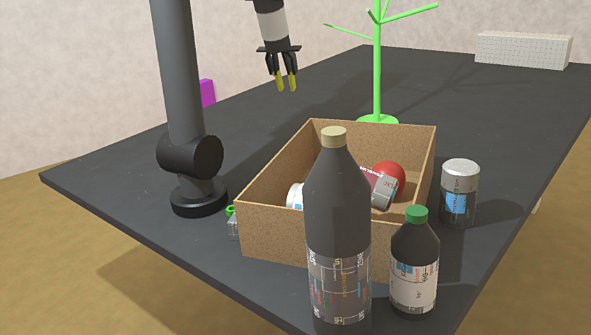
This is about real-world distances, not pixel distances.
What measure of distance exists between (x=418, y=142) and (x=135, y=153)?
0.796m

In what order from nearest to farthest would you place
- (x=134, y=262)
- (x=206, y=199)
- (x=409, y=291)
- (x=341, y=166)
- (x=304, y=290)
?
(x=341, y=166) < (x=409, y=291) < (x=304, y=290) < (x=206, y=199) < (x=134, y=262)

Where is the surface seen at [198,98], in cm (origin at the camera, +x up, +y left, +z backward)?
(14.0, 19.4, -89.5)

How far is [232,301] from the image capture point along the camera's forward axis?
5.340 ft

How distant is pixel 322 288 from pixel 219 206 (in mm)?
432

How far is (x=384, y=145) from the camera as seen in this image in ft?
3.470

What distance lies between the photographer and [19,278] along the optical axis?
184.8cm

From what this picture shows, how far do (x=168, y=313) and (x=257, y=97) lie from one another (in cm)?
85.1

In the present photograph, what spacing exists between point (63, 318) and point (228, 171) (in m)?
0.986

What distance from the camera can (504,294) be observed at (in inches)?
61.13

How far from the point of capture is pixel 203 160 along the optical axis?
91.4 cm

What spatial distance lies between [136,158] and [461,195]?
880mm

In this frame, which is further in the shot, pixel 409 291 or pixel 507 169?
pixel 507 169

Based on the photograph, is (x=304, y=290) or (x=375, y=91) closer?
(x=304, y=290)

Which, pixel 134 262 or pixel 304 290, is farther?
pixel 134 262

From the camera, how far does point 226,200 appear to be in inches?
39.19

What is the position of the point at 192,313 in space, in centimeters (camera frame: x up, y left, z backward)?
(-52.1, 37.1, -159.4)

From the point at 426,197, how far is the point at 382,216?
4.59 inches

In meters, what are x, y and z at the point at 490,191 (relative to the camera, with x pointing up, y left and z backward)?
(-0.052, -0.422, -0.959)

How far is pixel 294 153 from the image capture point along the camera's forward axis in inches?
39.96

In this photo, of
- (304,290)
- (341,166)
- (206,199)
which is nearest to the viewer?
(341,166)

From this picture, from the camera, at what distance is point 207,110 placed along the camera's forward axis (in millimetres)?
1578

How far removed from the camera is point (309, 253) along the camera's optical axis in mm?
588
